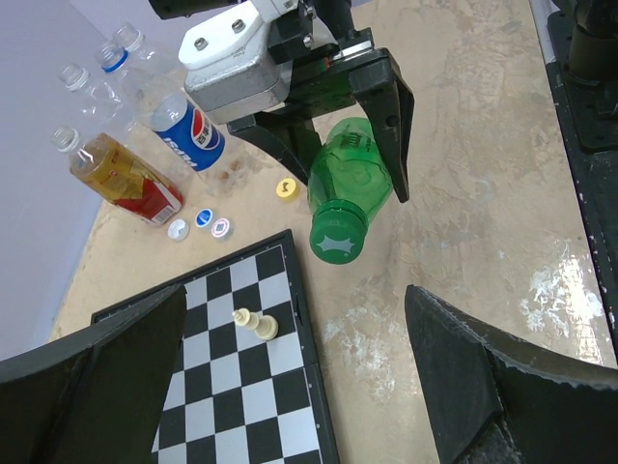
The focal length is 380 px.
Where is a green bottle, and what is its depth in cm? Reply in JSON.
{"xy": [351, 184], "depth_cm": 22.7}
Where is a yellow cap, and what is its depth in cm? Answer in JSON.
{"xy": [288, 188], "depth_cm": 48.8}
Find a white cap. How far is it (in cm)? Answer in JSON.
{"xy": [179, 227], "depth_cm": 54.4}
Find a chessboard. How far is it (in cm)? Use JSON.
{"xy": [245, 401], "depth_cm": 37.2}
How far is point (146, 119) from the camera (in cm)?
41.9
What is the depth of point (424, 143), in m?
0.447
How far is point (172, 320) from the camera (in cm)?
13.3
